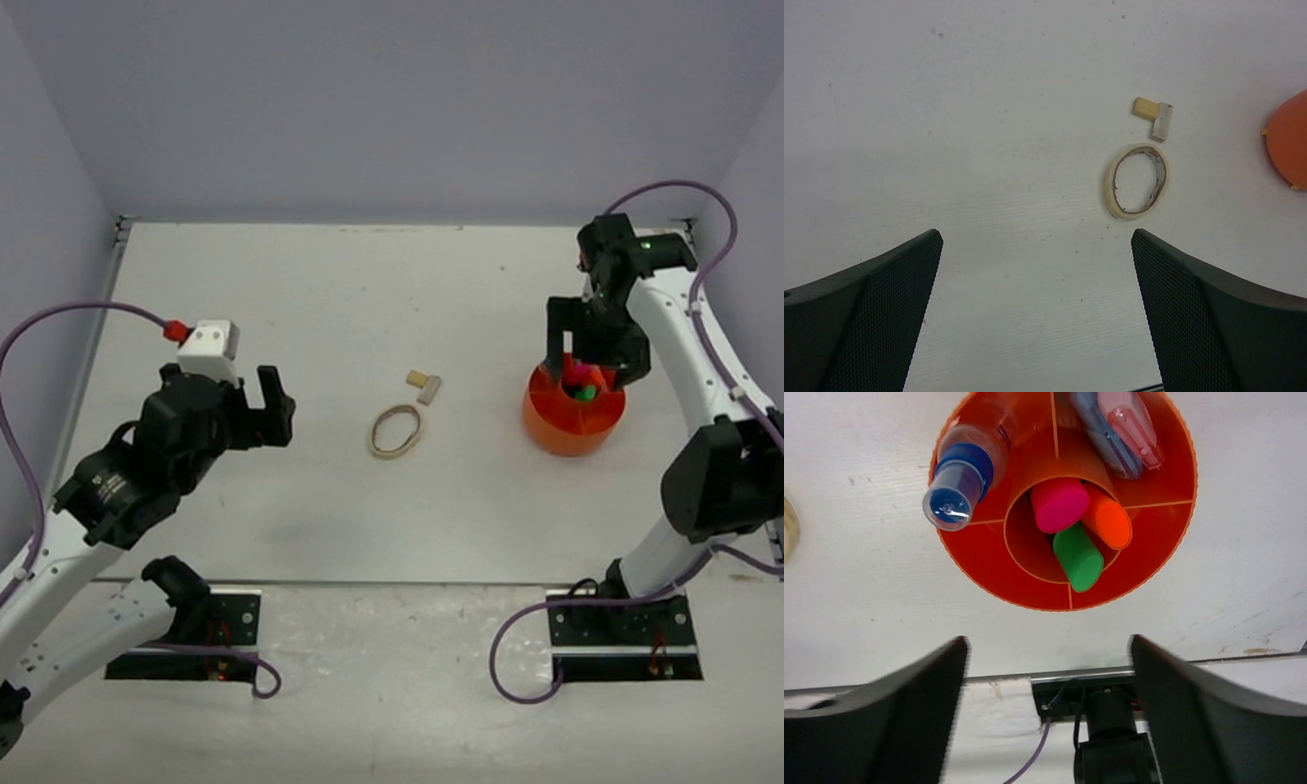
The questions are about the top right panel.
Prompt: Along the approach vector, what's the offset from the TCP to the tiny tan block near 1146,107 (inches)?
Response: 11.5 inches from the fingertips.

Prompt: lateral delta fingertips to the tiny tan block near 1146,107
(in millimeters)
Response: Just about 137 millimeters right.

